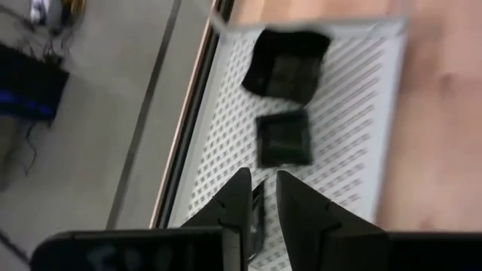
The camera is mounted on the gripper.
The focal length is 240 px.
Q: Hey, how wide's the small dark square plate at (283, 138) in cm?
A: 6.0 centimeters
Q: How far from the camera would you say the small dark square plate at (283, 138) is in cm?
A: 28.0 centimeters
